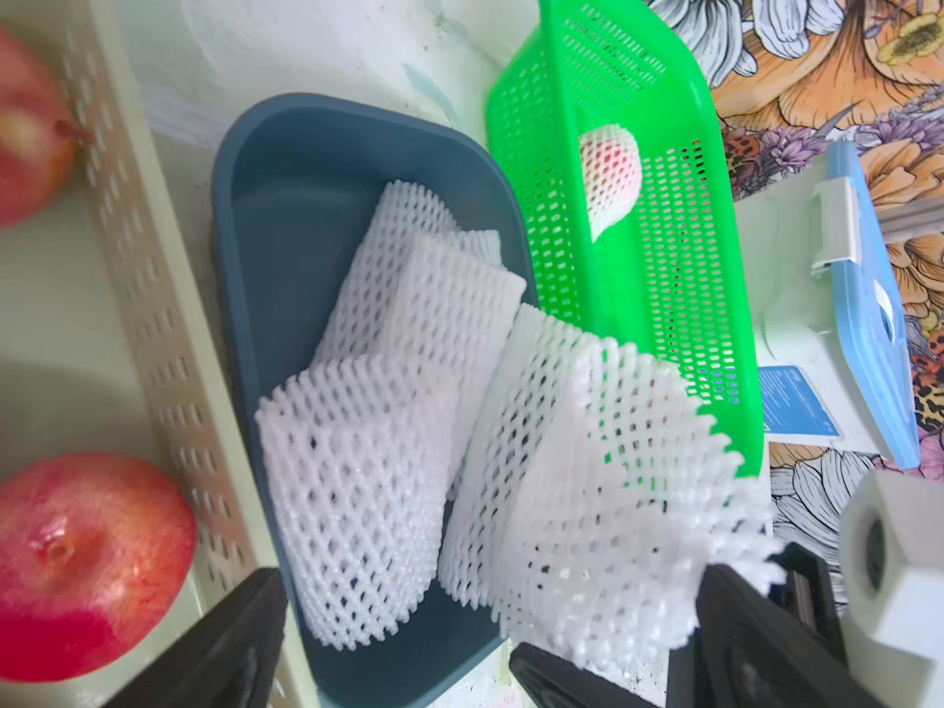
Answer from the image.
The dark blue bin @ (309,152) is staying where it is; to get the smooth red apple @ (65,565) there, must it go farther from the camera or closer to it?
farther
which way does the dark blue bin @ (309,152) need to move to get to the green basket @ (651,285)? left or right?
right
The dark blue bin @ (309,152) doesn't move. Which way, right or left, does the smooth red apple need to travel in the image to reach it?
right
The dark blue bin @ (309,152) doesn't move. Which direction in the frame, up or down, does the smooth red apple have to travel to reach it?
up
